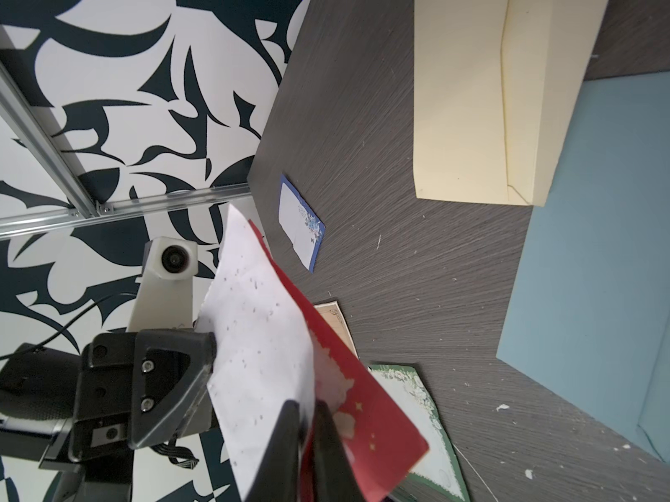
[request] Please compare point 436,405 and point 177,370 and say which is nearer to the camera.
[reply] Checking point 436,405 against point 177,370, the one with less depth is point 177,370.
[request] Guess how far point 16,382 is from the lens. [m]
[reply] Seen from the camera, point 16,382 lies at a depth of 0.177 meters.
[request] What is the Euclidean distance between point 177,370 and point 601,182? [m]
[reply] Measured point to point, point 177,370 and point 601,182 are 0.297 meters apart.
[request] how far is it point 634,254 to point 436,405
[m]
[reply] The vector from point 634,254 to point 436,405 has a length of 0.267 meters.
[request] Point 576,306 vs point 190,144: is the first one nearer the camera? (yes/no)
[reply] yes
